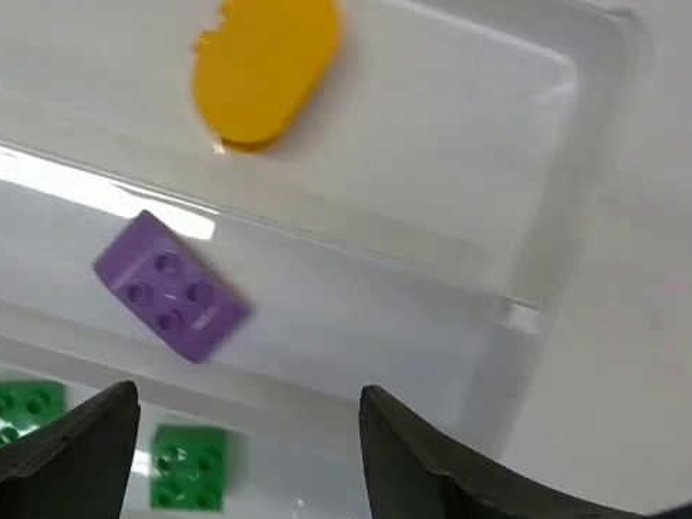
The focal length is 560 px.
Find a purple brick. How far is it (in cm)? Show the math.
Position in the image: (171, 285)
Edge pixels: (117, 238), (225, 340)
Apparent size = √((225 − 117)² + (340 − 238)²) = 149 px
Real size ≈ 5.9 cm
Depth = focal length × real size ÷ apparent size = 560 × 5.9 ÷ 149 = 22.2 cm
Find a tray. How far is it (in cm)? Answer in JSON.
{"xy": [597, 46], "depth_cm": 22.0}
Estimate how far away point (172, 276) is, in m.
0.215
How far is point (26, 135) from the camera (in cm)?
22.3
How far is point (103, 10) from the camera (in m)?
0.216
